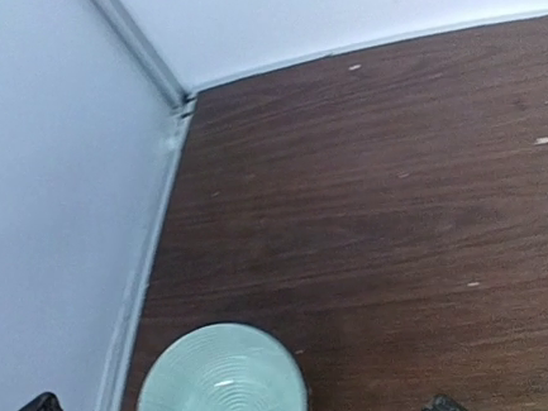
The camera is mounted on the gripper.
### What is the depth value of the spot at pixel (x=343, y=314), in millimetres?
About 294 millimetres.

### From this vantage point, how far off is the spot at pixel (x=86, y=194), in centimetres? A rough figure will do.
About 39 centimetres.

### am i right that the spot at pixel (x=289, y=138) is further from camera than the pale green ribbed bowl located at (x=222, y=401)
Yes.

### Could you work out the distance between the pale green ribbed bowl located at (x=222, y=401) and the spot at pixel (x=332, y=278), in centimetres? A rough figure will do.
About 12 centimetres.

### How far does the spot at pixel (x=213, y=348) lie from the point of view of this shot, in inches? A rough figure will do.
About 10 inches.

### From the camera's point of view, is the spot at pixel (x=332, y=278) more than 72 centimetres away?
No.

